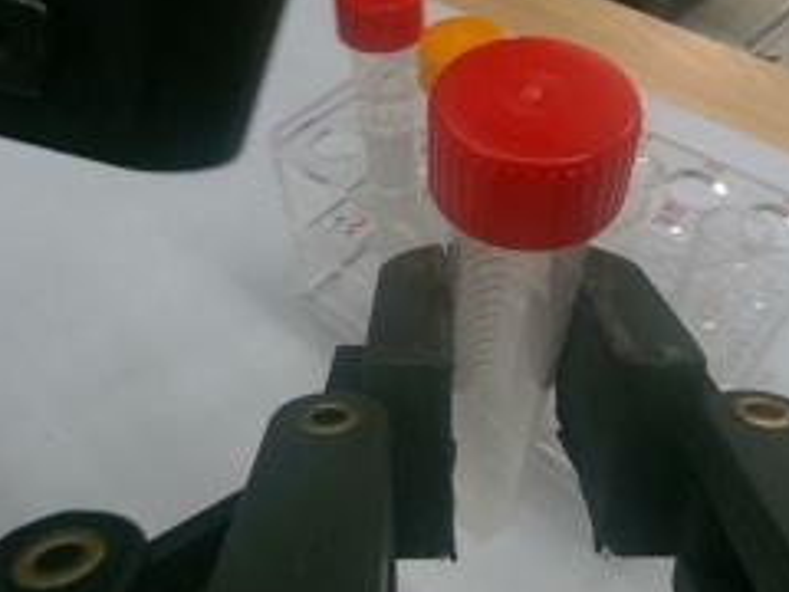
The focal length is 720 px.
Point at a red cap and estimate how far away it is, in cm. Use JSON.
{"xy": [534, 100], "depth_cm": 6.2}
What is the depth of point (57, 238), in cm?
29.4
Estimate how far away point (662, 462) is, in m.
0.078
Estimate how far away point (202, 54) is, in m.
0.058
